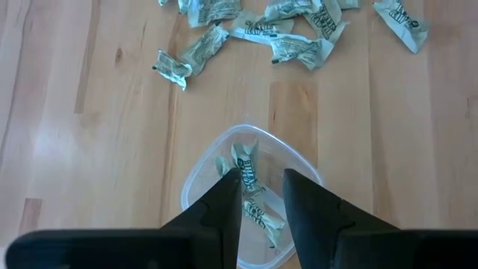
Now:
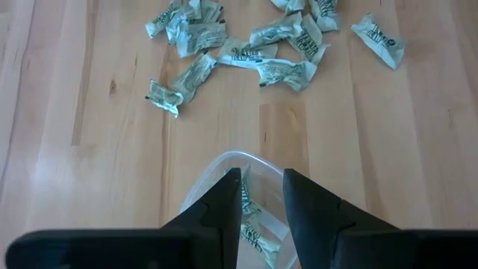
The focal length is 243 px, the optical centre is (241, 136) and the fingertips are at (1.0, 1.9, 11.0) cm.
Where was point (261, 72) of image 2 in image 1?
[274, 47]
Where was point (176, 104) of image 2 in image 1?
[184, 76]
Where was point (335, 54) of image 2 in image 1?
[354, 33]
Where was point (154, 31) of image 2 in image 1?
out of view
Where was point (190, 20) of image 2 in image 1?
out of view
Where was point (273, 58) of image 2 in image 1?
[289, 34]
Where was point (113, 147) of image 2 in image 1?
[118, 117]
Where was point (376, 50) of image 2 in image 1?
[398, 31]
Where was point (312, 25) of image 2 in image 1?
[332, 1]
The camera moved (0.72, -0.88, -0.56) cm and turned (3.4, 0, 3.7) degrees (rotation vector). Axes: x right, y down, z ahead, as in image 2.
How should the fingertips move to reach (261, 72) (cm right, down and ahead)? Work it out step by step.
Match in image 1: (274, 47)
Lens distortion: small
Without the rotation = (274, 47) rotated by (-3.4, 0, -3.7) degrees = (268, 61)
Disparity in y = 61 − 72 = -11 px
Pixels from centre = 61 − 136 = -75 px
Depth = (focal length × move down − pixels from centre × move ahead) / disparity = (243 × (-0.88) − (-75) × (-0.56)) / (-11) = (-213.84 − 42) / (-11) = -255.84 / (-11) = 23.3 cm
Right of the camera = (x − centre x) × depth / focal length = (261 − 241) × 23.3 / 243 = 1.9 cm
Down from the camera = (y − centre y) × depth / focal length = (72 − 136) × 23.3 / 243 = -6.1 cm
From the fingertips = (right, down, depth) − fingertips = (1.9, -6.1, 23.3) − (1.0, 1.9, 11.0) = (0.9, -8.0, 12.3) cm
Between the fingers? no
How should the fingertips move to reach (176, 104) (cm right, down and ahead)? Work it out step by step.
Match in image 1: (184, 76)
Lens distortion: small
Without the rotation = (184, 76) rotated by (-3.4, 0, -3.7) degrees = (181, 95)
Disparity in y = 95 − 104 = -9 px, too small to triangulate
Estimated depth ≈ 24.5 cm
Right of the camera = (x − centre x) × depth / focal length = (176 − 241) × 24.5 / 243 = -6.6 cm
Down from the camera = (y − centre y) × depth / focal length = (104 − 136) × 24.5 / 243 = -3.2 cm
From the fingertips = (right, down, depth) − fingertips = (-6.6, -3.2, 24.5) − (1.0, 1.9, 11.0) = (-7.6, -5.1, 13.5) cm
Between the fingers? no
